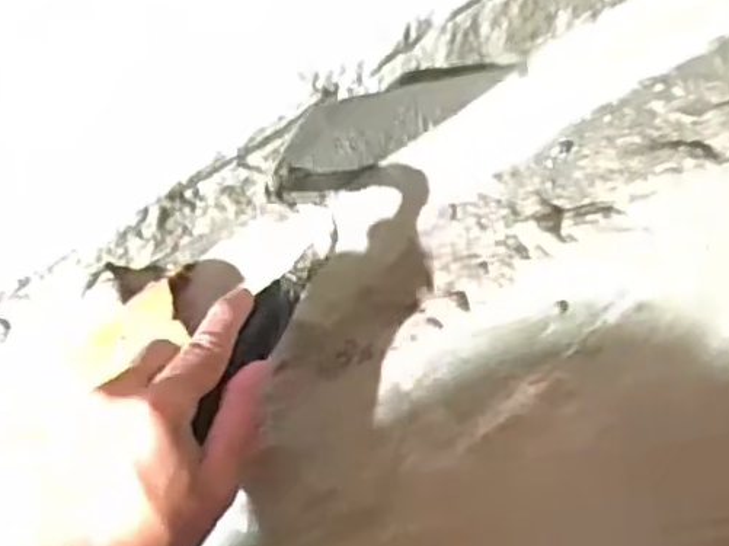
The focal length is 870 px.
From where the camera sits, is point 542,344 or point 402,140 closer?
point 542,344

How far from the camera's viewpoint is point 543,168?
0.526m

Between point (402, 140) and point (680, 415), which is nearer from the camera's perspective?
point (680, 415)

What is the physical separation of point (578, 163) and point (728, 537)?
22.4 centimetres

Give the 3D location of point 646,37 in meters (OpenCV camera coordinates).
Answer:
(0.171, -0.143, 0.535)

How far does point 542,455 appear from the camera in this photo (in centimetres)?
46.7

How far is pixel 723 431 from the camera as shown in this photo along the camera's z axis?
0.462 m

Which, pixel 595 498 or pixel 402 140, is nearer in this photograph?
pixel 595 498

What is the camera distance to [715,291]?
46.8 centimetres

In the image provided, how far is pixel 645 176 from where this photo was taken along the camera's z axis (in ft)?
1.584

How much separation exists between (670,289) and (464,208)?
128 mm

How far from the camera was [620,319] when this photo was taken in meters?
0.469

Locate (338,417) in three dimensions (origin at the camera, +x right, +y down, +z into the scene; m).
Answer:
(-0.014, 0.079, 0.473)

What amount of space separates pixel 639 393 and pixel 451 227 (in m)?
0.144

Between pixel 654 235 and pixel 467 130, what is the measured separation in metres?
0.129

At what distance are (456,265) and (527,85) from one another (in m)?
0.122

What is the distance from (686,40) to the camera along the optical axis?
21.10 inches

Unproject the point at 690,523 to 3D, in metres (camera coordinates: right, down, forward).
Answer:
(0.173, 0.133, 0.457)

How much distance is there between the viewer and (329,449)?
472 millimetres

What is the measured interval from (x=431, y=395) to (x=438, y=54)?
0.198 metres

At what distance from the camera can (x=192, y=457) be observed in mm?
381
